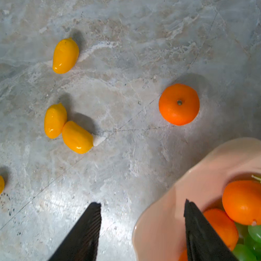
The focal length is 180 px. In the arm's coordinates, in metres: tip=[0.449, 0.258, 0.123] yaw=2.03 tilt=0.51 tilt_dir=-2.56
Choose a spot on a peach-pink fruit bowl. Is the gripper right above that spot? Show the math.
Peach-pink fruit bowl: pixel (165, 225)
Where the gripper would land: (145, 161)
Offset right in the image: about 0.021 m
Offset up in the image: about -0.048 m
Image right, in the arm's axes = (cos(yaw), sin(yaw)) = (cos(2.03), sin(2.03)) = (-0.443, 0.896)
Image up, in the arm's axes = (-sin(yaw), cos(yaw)) = (-0.896, -0.443)
Move = offset right * image right + offset up * image up = 0.021 * (-0.443, 0.896) + (-0.048) * (-0.896, -0.443) = (0.034, 0.040) m
Target = tip + move = (0.449, 0.258) + (0.034, 0.040) = (0.483, 0.298) m
Length of the move = sqrt(0.034^2 + 0.040^2) = 0.052 m
Lined up (within 0.02 m)? 0.052 >= 0.02, so no
